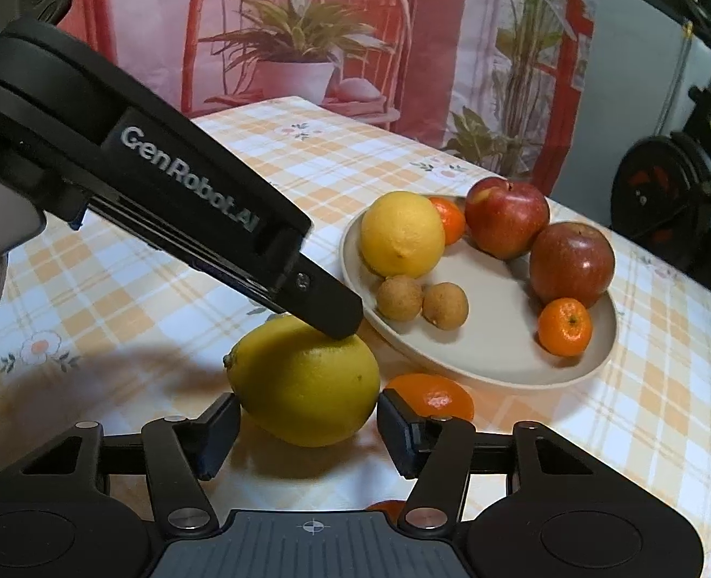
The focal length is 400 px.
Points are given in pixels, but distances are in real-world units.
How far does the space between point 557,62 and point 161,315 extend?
980 mm

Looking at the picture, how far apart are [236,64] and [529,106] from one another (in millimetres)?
654

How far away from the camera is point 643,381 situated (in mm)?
226

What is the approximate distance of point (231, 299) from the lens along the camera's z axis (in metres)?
0.245

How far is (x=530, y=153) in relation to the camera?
90.5 centimetres

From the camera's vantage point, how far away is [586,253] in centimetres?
23.1

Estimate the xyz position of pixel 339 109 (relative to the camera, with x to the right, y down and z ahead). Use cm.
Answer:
(-2.5, -34.5, 72.6)

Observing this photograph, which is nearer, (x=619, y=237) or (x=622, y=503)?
(x=622, y=503)

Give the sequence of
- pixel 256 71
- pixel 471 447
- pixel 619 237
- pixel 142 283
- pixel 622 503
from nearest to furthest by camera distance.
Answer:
pixel 622 503 → pixel 471 447 → pixel 142 283 → pixel 619 237 → pixel 256 71

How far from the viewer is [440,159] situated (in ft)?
1.557

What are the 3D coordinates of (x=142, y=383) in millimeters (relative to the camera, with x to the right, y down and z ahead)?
(-112, 50, 189)

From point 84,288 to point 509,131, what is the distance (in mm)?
912

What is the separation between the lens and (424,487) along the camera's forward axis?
0.068 meters

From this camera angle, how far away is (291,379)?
0.128 metres

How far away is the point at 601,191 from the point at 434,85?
996 millimetres

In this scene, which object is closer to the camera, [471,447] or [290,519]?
[290,519]

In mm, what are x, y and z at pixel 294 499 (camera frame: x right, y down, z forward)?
(-25, 90, 156)

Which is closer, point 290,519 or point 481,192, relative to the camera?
point 290,519

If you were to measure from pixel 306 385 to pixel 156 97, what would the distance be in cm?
9.7

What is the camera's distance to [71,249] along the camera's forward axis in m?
0.269

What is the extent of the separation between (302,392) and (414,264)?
135mm

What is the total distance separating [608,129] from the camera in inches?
47.58

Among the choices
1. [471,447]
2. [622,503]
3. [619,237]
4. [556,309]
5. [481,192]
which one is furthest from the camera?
[619,237]
